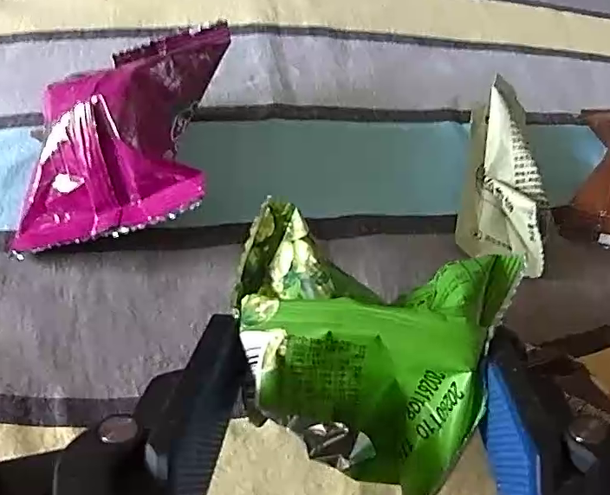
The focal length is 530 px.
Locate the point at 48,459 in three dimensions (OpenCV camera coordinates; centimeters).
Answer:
(-4.3, 3.6, 7.6)

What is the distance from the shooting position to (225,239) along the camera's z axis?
15.7cm

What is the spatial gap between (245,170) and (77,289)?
0.07 meters

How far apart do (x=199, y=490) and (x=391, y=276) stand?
0.09 metres

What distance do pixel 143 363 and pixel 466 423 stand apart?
0.08m

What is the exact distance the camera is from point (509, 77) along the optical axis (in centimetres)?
22.7

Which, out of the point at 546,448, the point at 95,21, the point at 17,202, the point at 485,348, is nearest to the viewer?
the point at 546,448

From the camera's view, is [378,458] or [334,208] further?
[334,208]

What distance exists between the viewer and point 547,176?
0.636 ft

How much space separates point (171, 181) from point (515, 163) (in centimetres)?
11.7

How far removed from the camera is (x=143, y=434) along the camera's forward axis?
7.9 centimetres

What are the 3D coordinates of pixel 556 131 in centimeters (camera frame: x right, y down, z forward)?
(11.0, -4.9, 21.1)

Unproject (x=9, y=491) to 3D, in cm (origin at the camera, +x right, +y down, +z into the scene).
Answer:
(-4.7, 4.0, 6.9)

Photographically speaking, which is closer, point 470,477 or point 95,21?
point 470,477

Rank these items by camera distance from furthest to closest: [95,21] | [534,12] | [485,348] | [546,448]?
1. [534,12]
2. [95,21]
3. [485,348]
4. [546,448]

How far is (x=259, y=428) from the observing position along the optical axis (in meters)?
0.13

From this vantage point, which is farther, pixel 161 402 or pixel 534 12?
pixel 534 12

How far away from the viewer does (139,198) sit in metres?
0.13

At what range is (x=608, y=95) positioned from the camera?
0.773ft

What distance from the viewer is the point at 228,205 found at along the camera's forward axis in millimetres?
164

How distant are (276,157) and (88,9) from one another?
0.396ft

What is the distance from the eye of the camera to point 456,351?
10.1 centimetres

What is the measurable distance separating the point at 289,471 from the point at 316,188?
0.295ft
